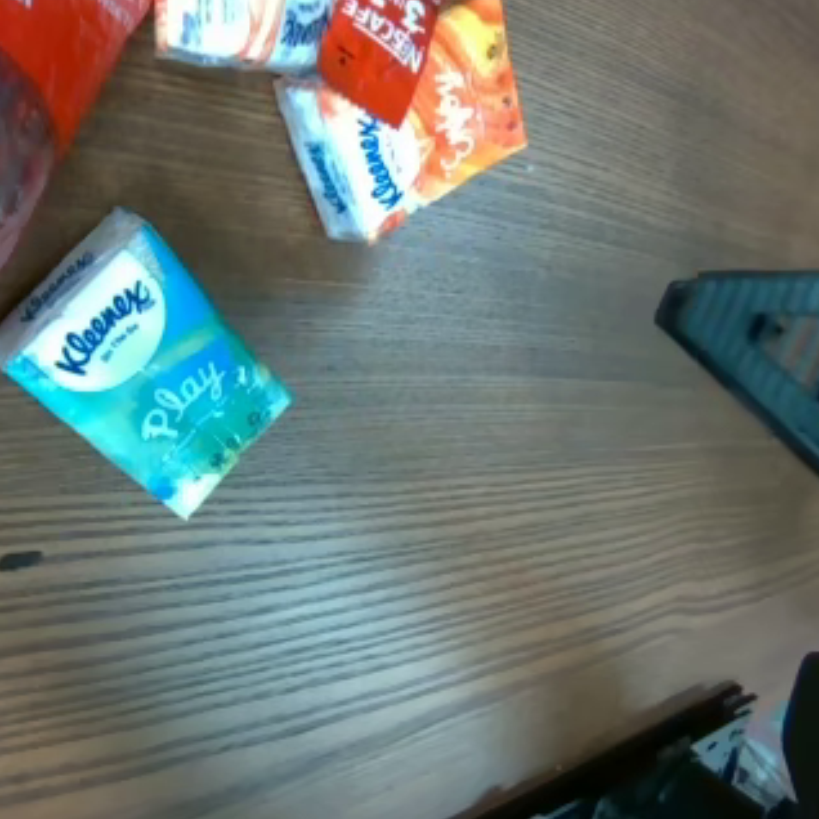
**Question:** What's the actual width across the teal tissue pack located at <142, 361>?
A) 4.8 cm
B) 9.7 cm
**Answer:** A) 4.8 cm

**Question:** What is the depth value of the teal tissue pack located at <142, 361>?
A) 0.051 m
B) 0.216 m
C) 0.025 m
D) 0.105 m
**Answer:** B) 0.216 m

